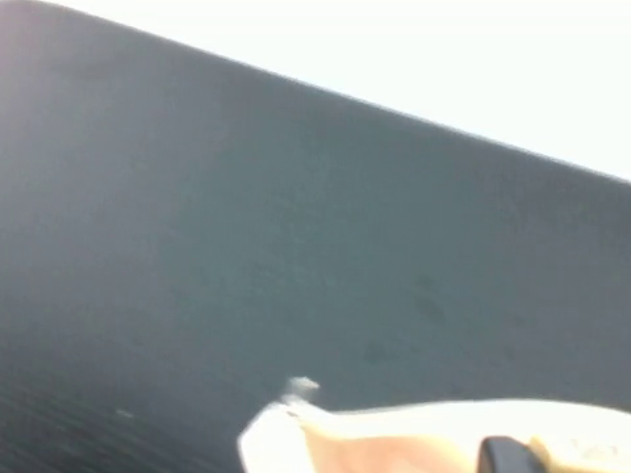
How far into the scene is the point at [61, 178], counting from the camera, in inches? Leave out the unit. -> 17.4
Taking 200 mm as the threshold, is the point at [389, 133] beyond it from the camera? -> Yes
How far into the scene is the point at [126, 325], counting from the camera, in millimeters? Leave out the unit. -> 373
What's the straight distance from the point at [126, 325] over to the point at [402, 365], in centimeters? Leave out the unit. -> 13.1
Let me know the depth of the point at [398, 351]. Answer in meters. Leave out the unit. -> 0.346
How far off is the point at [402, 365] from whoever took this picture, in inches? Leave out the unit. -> 13.4
